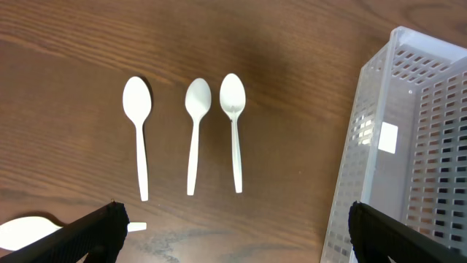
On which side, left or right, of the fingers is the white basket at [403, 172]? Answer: right
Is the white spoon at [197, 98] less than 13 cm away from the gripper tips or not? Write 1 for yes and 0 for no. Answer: 0
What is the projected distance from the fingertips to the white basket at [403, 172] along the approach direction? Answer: 8.8 in
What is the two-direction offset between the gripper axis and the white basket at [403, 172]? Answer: 10.0 in to the right, then 5.5 in down
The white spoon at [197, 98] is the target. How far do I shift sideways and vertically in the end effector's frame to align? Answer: 2.1 in to the left, then 1.4 in down
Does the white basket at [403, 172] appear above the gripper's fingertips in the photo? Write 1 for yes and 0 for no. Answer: 1
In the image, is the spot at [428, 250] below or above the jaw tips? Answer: below
